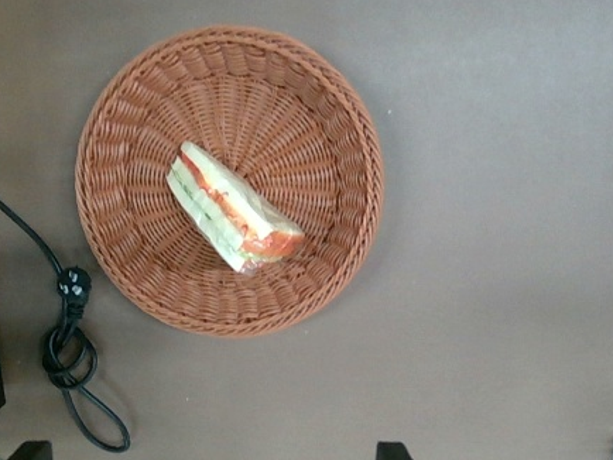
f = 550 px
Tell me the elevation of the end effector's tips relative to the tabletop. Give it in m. 0.434
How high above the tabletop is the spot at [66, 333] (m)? 0.015
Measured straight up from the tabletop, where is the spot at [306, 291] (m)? 0.047
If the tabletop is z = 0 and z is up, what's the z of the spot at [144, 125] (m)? 0.016
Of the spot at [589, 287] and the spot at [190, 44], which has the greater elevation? spot at [190, 44]
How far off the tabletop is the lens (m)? 0.579
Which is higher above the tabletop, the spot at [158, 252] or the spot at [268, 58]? spot at [268, 58]
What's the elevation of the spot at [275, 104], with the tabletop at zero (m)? 0.017
